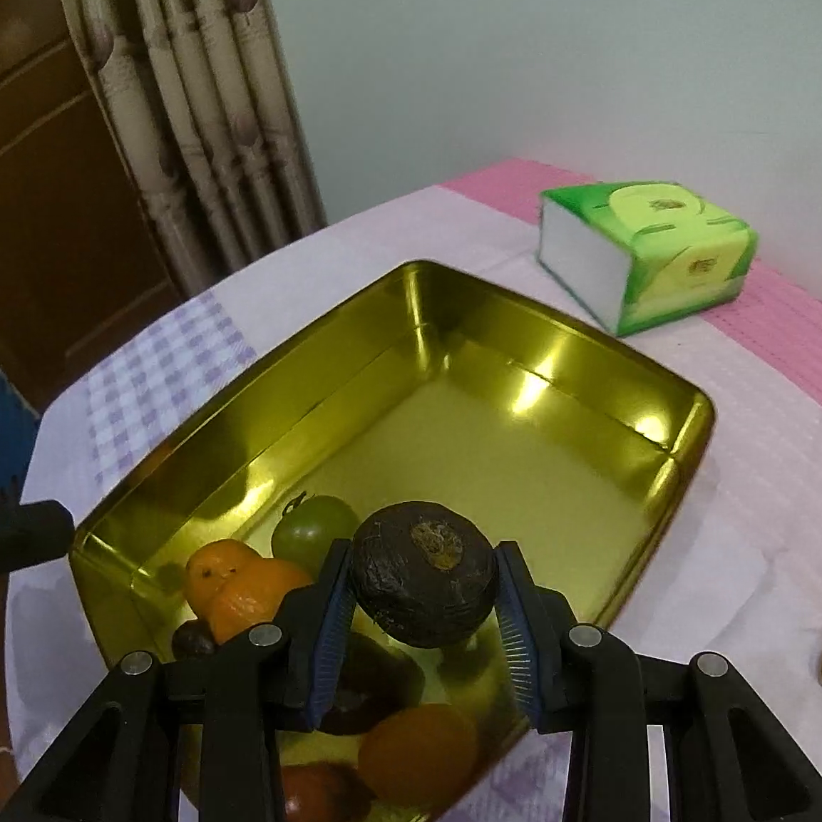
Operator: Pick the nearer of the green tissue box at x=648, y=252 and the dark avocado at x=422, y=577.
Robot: Looking at the green tissue box at x=648, y=252 and the dark avocado at x=422, y=577, what sits nearer the lens is the dark avocado.
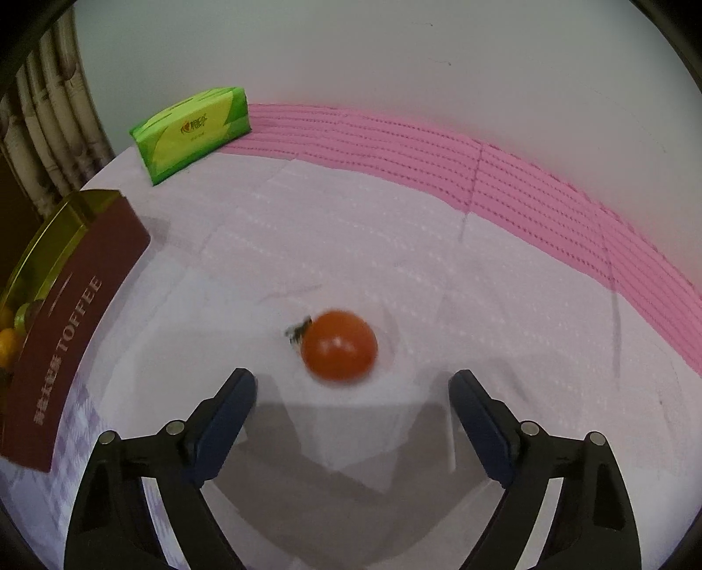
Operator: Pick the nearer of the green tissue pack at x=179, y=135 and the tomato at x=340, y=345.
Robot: Looking at the green tissue pack at x=179, y=135 and the tomato at x=340, y=345, what sits nearer the lens is the tomato.
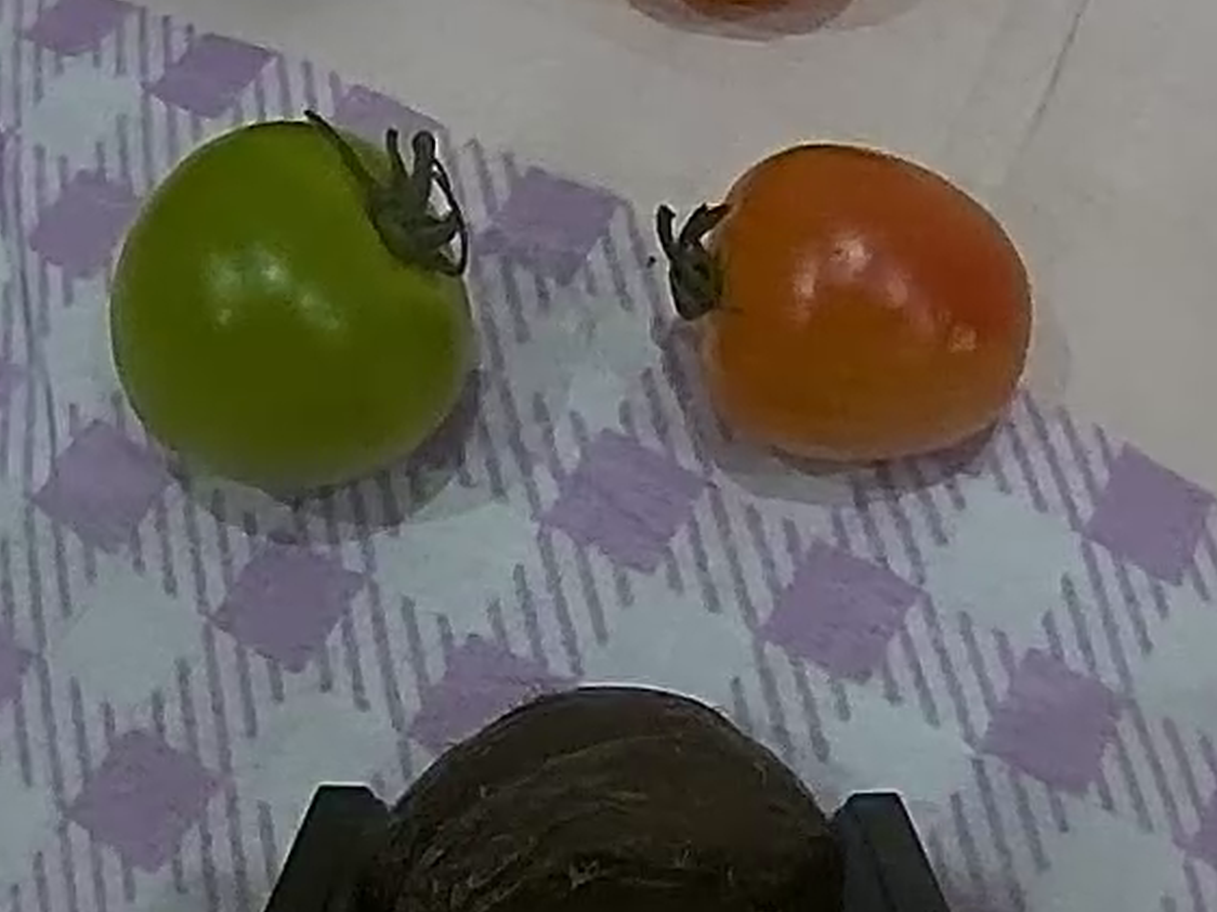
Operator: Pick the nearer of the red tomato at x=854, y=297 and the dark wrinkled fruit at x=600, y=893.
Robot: Looking at the red tomato at x=854, y=297 and the dark wrinkled fruit at x=600, y=893, what sits nearer the lens is the dark wrinkled fruit.
